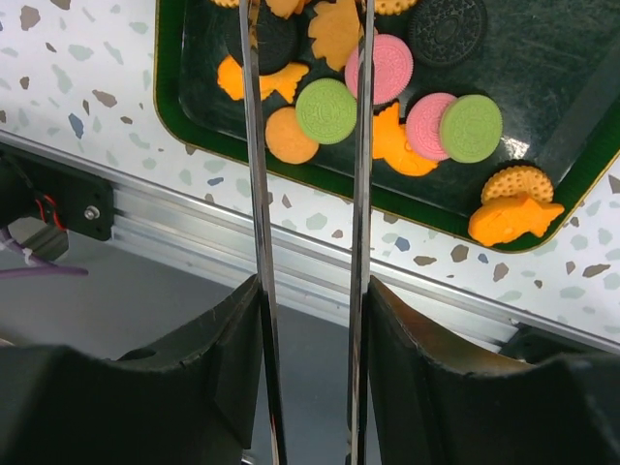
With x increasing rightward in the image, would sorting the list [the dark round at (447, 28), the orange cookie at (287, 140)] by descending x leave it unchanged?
yes
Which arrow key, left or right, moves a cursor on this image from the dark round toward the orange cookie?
left
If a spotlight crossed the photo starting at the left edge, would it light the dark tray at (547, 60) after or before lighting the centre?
after
